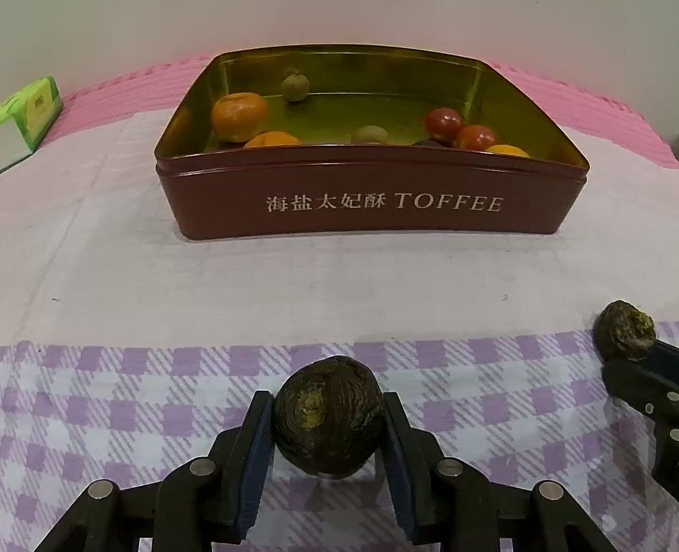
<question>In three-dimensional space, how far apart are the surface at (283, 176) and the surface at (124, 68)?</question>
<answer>~422 millimeters.</answer>
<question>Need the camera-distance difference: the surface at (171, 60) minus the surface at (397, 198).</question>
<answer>~199 millimeters.</answer>
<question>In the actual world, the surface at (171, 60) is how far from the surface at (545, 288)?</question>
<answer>~490 millimeters.</answer>
